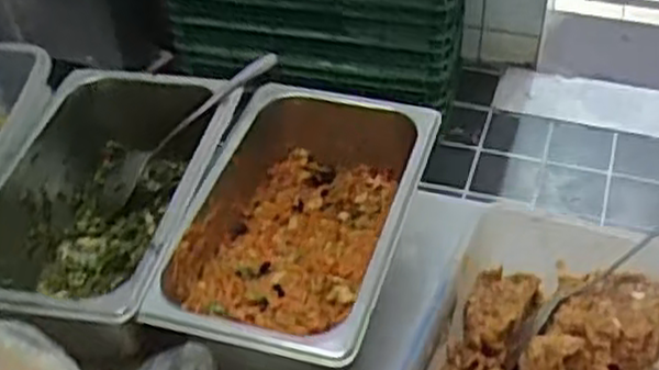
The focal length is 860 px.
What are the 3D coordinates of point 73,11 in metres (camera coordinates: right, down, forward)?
(-0.504, -0.341, 1.719)

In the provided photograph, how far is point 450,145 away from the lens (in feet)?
5.95

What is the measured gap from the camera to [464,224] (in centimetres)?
73.0

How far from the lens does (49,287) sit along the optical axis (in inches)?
27.07

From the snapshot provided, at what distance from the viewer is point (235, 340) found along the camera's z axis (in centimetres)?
54.8

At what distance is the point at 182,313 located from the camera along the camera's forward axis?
1.831ft

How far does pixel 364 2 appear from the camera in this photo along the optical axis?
167.3 centimetres

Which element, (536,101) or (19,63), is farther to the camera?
(536,101)

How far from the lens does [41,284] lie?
69.2 centimetres

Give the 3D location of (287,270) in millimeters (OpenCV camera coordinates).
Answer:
(-32, 65, 652)

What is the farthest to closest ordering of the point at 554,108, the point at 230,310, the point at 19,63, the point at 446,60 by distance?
the point at 554,108, the point at 446,60, the point at 19,63, the point at 230,310

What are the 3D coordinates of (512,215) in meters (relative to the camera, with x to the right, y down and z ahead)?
(0.130, 0.022, 0.603)

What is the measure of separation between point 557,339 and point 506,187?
3.969 ft

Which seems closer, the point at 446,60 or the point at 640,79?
the point at 446,60

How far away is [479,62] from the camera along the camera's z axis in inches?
79.10

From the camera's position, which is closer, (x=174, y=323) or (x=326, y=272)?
(x=174, y=323)

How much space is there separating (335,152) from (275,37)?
109.8 cm

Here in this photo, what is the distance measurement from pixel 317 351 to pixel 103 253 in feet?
0.82

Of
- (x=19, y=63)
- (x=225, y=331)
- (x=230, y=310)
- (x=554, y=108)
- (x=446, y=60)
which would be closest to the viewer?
(x=225, y=331)

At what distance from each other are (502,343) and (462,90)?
51.62 inches

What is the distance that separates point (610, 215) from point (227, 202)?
124.2 centimetres

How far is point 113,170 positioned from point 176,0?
43.00 inches

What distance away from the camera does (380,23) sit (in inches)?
66.61
